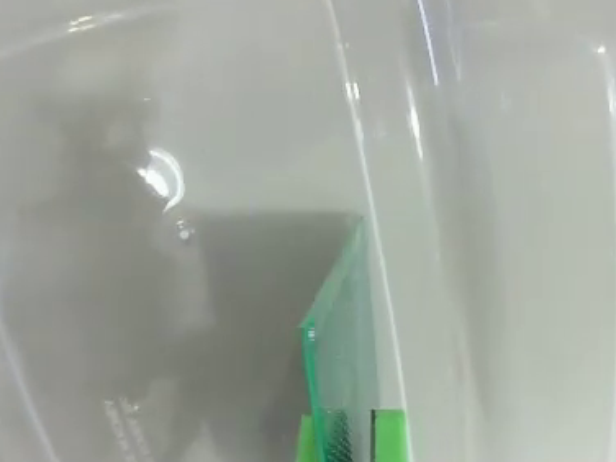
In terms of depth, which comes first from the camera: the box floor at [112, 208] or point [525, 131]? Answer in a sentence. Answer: I'd say the box floor at [112, 208].
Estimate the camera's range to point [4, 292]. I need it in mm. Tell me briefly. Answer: 150 mm from the camera.
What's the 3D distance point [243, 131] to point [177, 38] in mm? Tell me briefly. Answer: Looks like 32 mm.
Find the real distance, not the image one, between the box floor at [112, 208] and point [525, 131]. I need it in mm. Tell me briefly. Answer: Straight line: 140 mm.
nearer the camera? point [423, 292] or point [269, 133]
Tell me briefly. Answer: Point [269, 133], I think.
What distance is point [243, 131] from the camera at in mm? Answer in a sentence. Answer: Point [243, 131] sits about 166 mm away.
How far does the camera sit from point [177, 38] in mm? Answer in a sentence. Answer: It's roughly 155 mm from the lens.
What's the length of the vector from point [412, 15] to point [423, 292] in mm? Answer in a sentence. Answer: It's about 91 mm.
